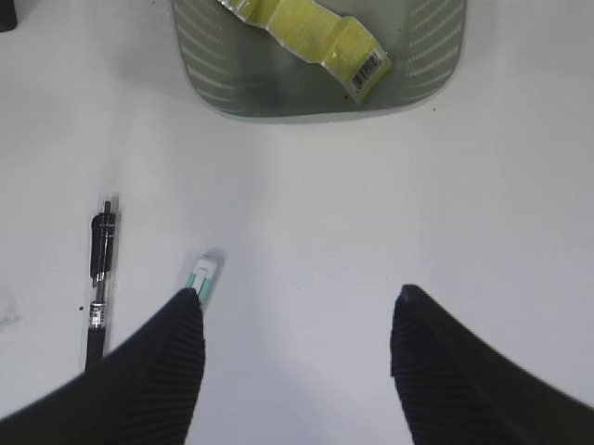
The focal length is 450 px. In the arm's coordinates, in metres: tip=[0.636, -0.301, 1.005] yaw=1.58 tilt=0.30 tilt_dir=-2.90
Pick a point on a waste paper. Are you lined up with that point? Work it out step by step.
Waste paper: at (306, 31)
Spot straight below the gripper: (308, 200)
Offset right in the image ≈ -0.002 m
Offset up in the image ≈ 0.119 m
Image right, in the arm's axes = (cos(yaw), sin(yaw)) = (cos(1.58), sin(1.58)) = (-0.009, 1.000)
Image up, in the arm's axes = (-sin(yaw), cos(yaw)) = (-1.000, -0.009)
Move = offset right × image right + offset up × image up = -0.002 × (-0.009, 1.000) + 0.119 × (-1.000, -0.009) = (-0.119, -0.003) m
Goal = tip + move = (0.636, -0.301) + (-0.119, -0.003) = (0.517, -0.304) m
Length of the move = √((-0.119)² + (-0.003)²) = 0.119 m
Lined up (within 0.02 m)? 0.119 ≥ 0.02, so no
